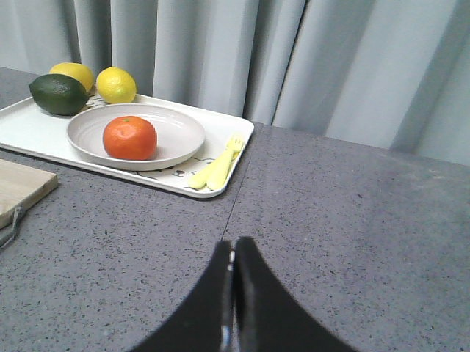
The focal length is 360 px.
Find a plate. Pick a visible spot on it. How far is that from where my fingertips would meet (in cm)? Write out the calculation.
Where the fingertips would meet: pixel (241, 266), depth ≈ 11.7 cm
Plate: pixel (180, 133), depth ≈ 61.1 cm
Forward = object depth - fingertip depth = 61.1 - 11.7 = 49.4 cm
Right of the fingertips ≈ -9.1 cm
Down from the fingertips ≈ -8.9 cm
Straight-line distance = √(forward² + right² + down²) = √(49.4² + (-9.1)² + (-8.9)²) = 51.0 cm
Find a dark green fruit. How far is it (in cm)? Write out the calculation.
Location: (56, 92)
Edge pixels: (43, 108), (73, 78)
Span in the image = √((73 - 43)² + (108 - 78)²) = 42 px
Physical span ≈ 6.7 cm
Distance = focal length × physical span / span in the image = 360 × 6.7 / 42 = 57.4 cm
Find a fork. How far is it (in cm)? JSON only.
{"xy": [216, 180], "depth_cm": 48.5}
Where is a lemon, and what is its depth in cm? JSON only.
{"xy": [116, 87], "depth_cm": 62.8}
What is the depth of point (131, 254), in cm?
36.3
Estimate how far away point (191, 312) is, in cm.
7.4
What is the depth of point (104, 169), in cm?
46.7
